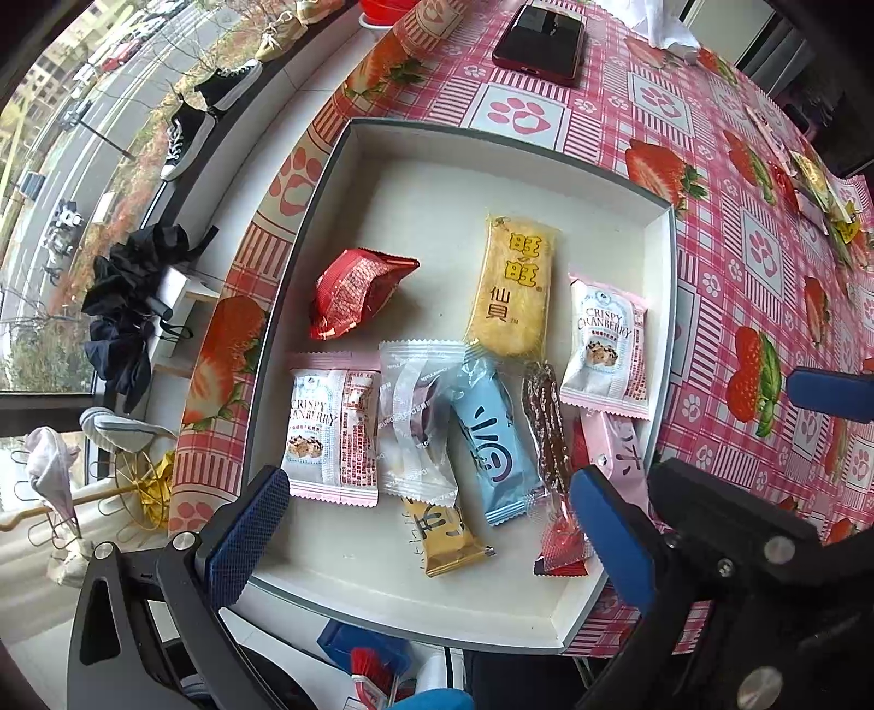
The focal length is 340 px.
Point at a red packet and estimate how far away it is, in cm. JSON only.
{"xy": [355, 291], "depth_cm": 15.5}
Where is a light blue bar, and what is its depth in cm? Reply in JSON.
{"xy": [491, 443], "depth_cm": 16.0}
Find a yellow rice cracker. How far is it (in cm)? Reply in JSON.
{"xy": [513, 287], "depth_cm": 16.0}
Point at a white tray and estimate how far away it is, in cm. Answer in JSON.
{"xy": [507, 163], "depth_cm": 17.0}
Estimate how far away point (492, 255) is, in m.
0.163
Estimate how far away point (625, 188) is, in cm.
15.3
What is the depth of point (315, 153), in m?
0.171
